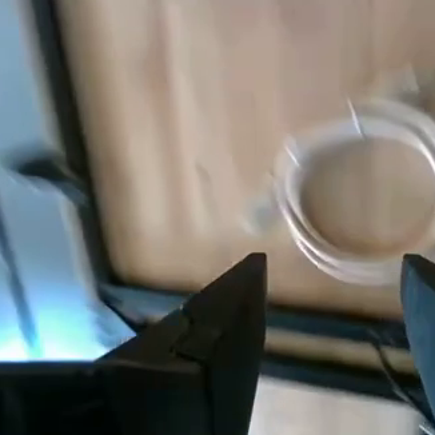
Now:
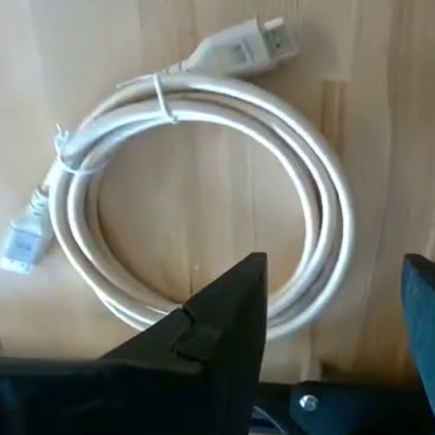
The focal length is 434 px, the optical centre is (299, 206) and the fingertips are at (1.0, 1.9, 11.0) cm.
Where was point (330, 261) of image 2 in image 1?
out of view
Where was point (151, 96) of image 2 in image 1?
[349, 121]
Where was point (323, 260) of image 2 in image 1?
out of view
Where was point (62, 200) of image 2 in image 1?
[286, 188]
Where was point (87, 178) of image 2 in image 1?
[304, 174]
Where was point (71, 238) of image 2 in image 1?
[291, 211]
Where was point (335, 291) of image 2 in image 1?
out of view
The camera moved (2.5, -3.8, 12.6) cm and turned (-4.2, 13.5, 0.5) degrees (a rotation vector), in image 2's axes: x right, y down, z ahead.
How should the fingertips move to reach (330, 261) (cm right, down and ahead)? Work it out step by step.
Match in image 1: out of view, so can't triangulate
Depth ≈ 20.3 cm
Right of the camera = (x - centre x) · depth / focal length = (330 - 299) · 20.3 / 434 = 1.5 cm
Down from the camera = (y - centre y) · depth / focal length = (261 - 206) · 20.3 / 434 = 2.6 cm
Offset = (right, down, depth) - fingertips = (1.5, 2.6, 20.3) - (1.0, 1.9, 11.0) = (0.5, 0.7, 9.3) cm
Between the fingers? no
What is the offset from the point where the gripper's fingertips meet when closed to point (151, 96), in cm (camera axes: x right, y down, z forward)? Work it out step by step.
Match in image 1: (349, 121)
Lens distortion: small
Without the rotation = (349, 121) rotated by (4.2, -13.5, -0.5) degrees = (245, 87)
Parallax in x = 245 - 151 = 94 px
Pixels from centre = 245 - 299 = -54 px
Depth = (focal length · move right - pixels from centre · move ahead) / parallax = (434 · 2.5 - (-54) · 12.6) / 94 = (1085 - (-680.4)) / 94 = 1765.4 / 94 = 18.8 cm
Right of the camera = (x - centre x) · depth / focal length = (151 - 299) · 18.8 / 434 = -6.4 cm
Down from the camera = (y - centre y) · depth / focal length = (96 - 206) · 18.8 / 434 = -4.8 cm
Offset = (right, down, depth) - fingertips = (-6.4, -4.8, 18.8) - (1.0, 1.9, 11.0) = (-7.4, -6.7, 7.8) cm
Between the fingers? no
